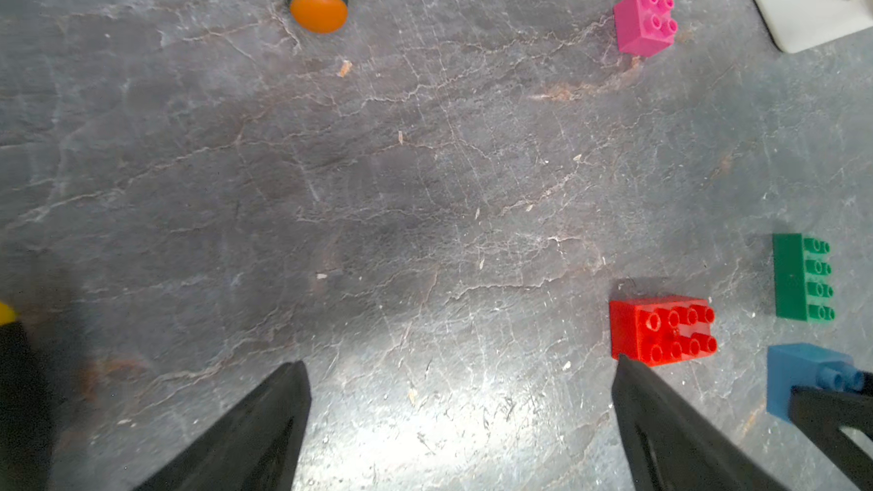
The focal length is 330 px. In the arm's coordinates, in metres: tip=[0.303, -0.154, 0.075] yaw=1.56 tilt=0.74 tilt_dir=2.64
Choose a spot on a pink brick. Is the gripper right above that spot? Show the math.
Pink brick: pixel (642, 24)
Where the gripper would land: (401, 338)
Gap right in the picture ≈ 0.149 m
Gap up in the picture ≈ 0.174 m
Picture right, in the arm's axes = (cos(yaw), sin(yaw)) = (cos(1.56), sin(1.56)) = (0.011, 1.000)
Picture up, in the arm's axes = (-sin(yaw), cos(yaw)) = (-1.000, 0.011)
Move = gap right × picture right + gap up × picture up = 0.149 × (0.011, 1.000) + 0.174 × (-1.000, 0.011) = (-0.172, 0.151) m
Target = tip + move = (0.303, -0.154) + (-0.172, 0.151) = (0.131, -0.003) m
Distance to move = √((-0.172)² + 0.151²) = 0.229 m
Lined up (within 0.02 m)? 0.229 ≥ 0.02, so no
